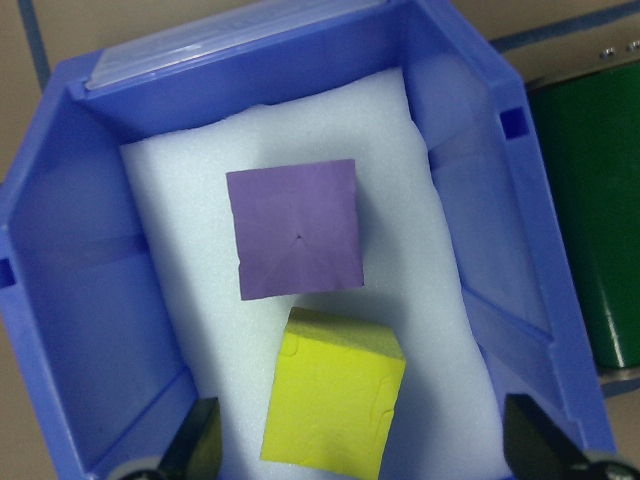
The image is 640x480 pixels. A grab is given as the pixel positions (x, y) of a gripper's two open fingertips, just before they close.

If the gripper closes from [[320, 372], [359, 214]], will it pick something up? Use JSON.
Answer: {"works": false, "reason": "finger_hits_object"}

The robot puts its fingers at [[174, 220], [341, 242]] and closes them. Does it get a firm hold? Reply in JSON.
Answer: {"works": false, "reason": "finger_hits_object"}

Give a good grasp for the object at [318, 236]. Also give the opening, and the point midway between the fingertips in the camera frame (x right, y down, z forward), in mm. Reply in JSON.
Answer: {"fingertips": [[226, 234], [378, 220]], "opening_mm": 79, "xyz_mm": [-11, -7, 237]}

